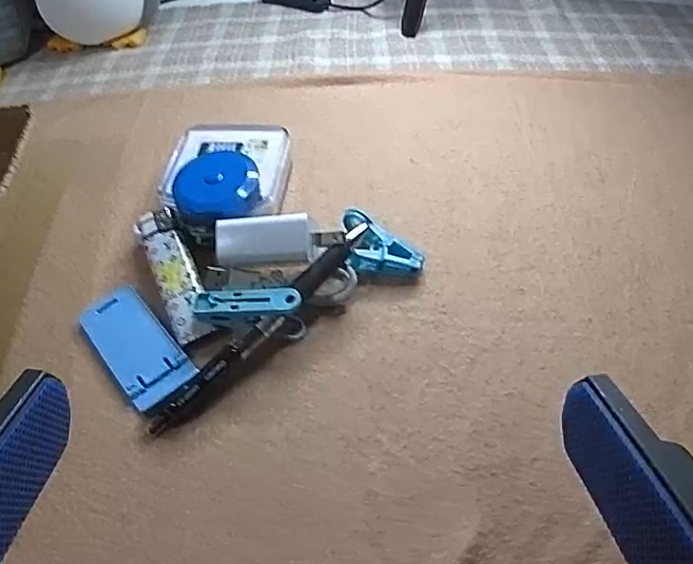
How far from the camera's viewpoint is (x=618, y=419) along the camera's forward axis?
0.092 m

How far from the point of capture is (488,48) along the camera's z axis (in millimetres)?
450

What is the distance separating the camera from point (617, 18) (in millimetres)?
482

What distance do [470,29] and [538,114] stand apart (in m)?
0.131

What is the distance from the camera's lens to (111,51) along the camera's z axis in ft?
1.594

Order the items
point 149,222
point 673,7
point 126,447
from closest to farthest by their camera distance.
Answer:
point 126,447
point 149,222
point 673,7

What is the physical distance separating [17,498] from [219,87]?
0.392 meters

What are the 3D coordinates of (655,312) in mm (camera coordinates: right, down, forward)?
(169, 21, 290)

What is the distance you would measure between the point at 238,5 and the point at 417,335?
1.308 ft

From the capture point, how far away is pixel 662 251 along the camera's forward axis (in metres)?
0.314

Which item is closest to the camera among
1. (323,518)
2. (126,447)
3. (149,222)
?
(323,518)

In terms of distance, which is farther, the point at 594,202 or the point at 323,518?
the point at 594,202

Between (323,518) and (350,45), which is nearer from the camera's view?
(323,518)

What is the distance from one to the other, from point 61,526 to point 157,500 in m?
0.050

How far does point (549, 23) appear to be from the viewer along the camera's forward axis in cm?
47.5

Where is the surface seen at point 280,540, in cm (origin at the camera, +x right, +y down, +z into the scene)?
(-2.7, 11.2, 23.5)

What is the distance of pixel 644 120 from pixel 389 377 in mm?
278

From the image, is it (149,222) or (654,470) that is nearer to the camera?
(654,470)

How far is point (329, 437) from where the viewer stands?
0.862 feet

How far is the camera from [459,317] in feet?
0.977

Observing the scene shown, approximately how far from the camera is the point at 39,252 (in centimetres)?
33.2

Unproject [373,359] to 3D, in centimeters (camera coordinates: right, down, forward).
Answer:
(1.3, 3.8, 28.6)

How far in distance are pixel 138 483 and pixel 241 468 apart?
5.0 cm
